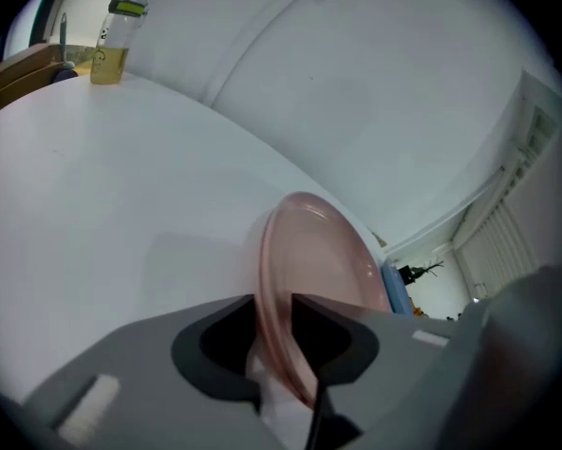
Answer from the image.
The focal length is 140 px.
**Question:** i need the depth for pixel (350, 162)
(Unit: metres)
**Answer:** 0.493 metres

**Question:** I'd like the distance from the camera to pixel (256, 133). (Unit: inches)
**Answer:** 14.7 inches

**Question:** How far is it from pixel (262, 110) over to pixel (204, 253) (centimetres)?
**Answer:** 39.4 centimetres

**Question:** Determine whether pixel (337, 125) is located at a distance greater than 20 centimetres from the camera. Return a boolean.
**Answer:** true

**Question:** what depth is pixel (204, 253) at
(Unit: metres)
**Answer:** 0.115 metres

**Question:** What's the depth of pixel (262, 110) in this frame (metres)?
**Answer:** 0.324 metres

